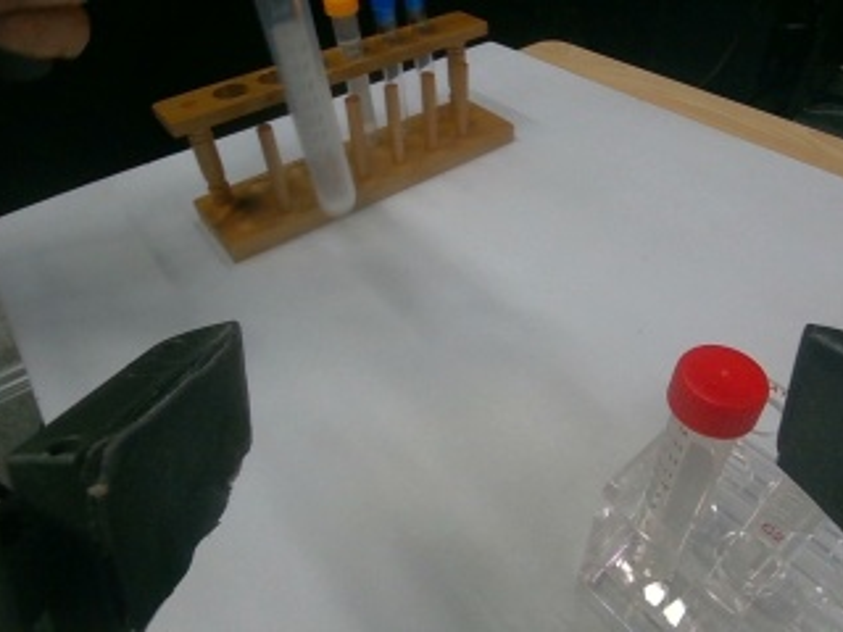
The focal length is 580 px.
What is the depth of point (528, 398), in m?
0.28
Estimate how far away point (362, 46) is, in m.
0.38
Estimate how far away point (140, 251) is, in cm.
38.1
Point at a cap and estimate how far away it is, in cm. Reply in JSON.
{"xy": [717, 393], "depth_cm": 12.8}
